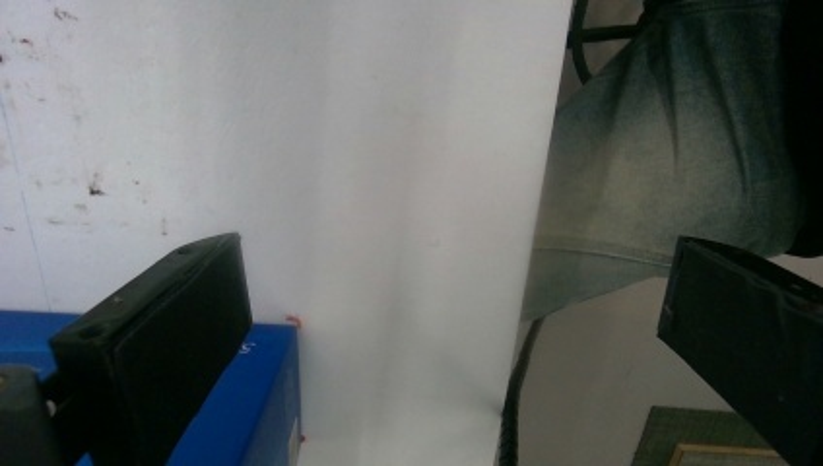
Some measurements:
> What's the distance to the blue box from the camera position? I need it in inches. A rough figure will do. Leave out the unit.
8
